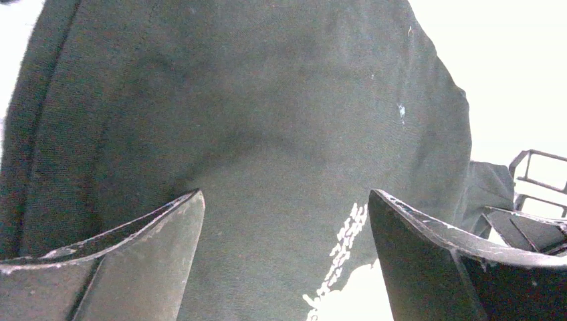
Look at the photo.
[INFO] the spot at pixel (84, 276)/the spot at pixel (218, 270) farther from lens: spot at pixel (218, 270)
[INFO] distance between the spot at pixel (342, 206) and the spot at pixel (98, 25) (cm): 18.5
[INFO] camera depth of the spot at pixel (33, 110) (cm): 10.3
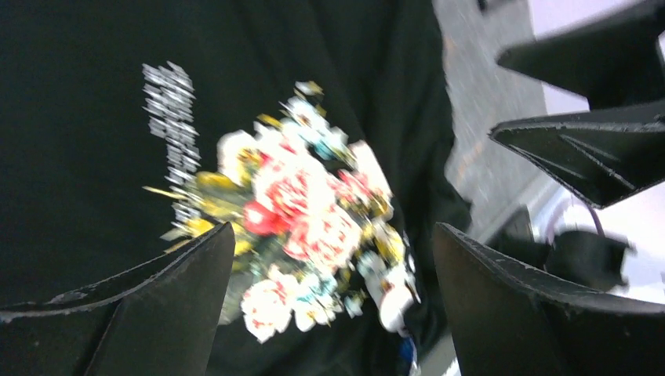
[INFO] the spot at pixel (100, 193)/the spot at pixel (214, 86) farther from lens: spot at pixel (214, 86)
[INFO] distance between the spot at pixel (634, 41) and the spot at pixel (230, 327) (cm): 34.1
[INFO] camera depth of the spot at pixel (634, 41) (cm): 21.2
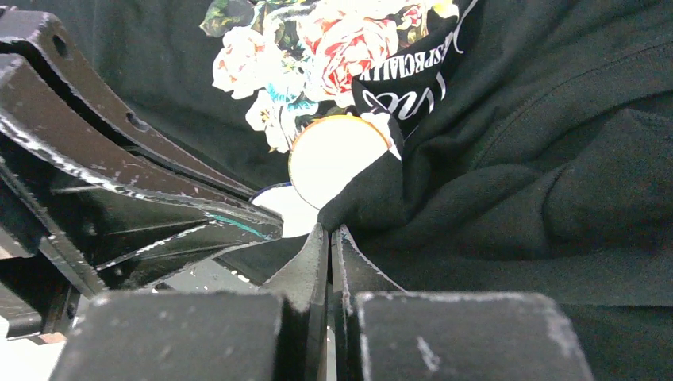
[INFO] the spot at pixel (51, 186)/the spot at pixel (221, 225) farther from lens: spot at pixel (221, 225)
[INFO] distance between the spot at pixel (587, 219) and the spot at pixel (234, 74) (cm): 22.6
[INFO] camera depth of the spot at pixel (341, 165) (cm): 14.3
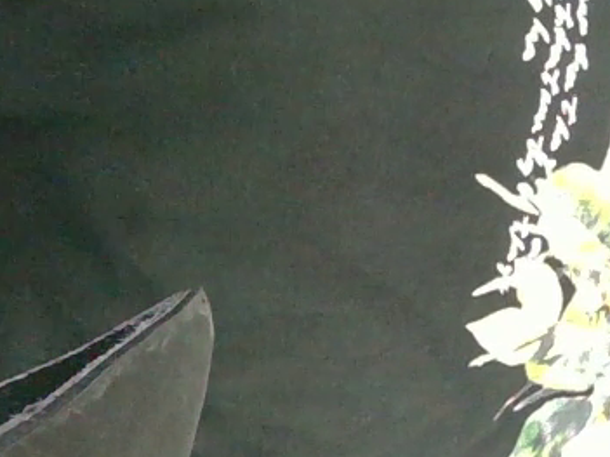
[INFO] the spot at pixel (139, 205)/the spot at pixel (428, 383) farther from lens: spot at pixel (428, 383)
[INFO] distance between the spot at pixel (261, 417) and the spot at pixel (139, 205) (cm): 6.5
[INFO] camera depth of the spot at pixel (261, 417) (cm): 20.2
